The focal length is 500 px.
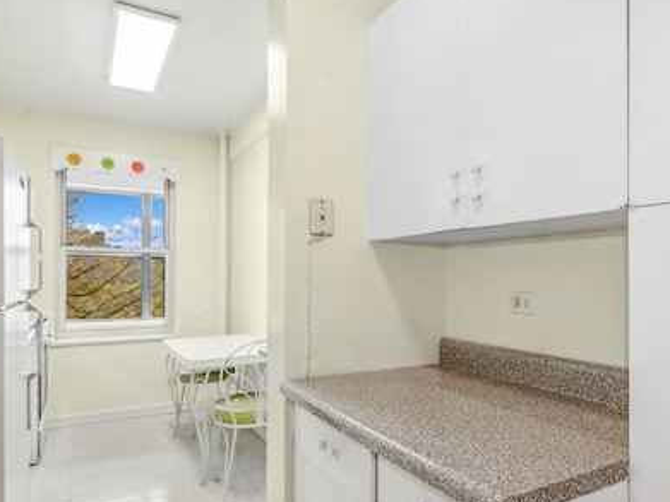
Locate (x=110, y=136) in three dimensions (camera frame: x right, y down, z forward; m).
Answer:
(-1.83, -0.95, 4.61)

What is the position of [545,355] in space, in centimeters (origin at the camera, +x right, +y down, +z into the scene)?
(63, 31, 141)

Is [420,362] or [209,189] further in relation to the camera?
[209,189]

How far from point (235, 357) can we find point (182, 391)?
151 centimetres

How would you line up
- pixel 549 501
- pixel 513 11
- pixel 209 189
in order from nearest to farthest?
pixel 549 501, pixel 513 11, pixel 209 189

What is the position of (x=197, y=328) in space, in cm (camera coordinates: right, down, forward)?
(-121, 71, 481)

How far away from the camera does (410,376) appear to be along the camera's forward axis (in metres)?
1.64

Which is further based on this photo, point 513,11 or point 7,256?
point 7,256

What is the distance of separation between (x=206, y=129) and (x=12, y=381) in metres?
3.28

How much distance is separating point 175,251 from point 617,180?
4367 millimetres

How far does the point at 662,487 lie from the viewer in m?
0.77

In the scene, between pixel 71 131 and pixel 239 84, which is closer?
pixel 239 84

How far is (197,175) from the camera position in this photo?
192 inches

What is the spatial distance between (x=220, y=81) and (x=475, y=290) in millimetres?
2546

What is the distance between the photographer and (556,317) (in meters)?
1.39

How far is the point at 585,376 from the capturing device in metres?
1.26

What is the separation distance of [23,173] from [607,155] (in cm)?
210

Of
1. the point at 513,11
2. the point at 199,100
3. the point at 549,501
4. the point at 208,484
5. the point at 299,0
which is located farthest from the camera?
the point at 199,100

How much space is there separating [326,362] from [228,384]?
173 cm

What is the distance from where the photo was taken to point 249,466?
10.9 feet

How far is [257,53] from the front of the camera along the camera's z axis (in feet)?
10.2

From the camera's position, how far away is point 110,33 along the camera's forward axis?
2.96 m

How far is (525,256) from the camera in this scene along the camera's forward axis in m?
1.52
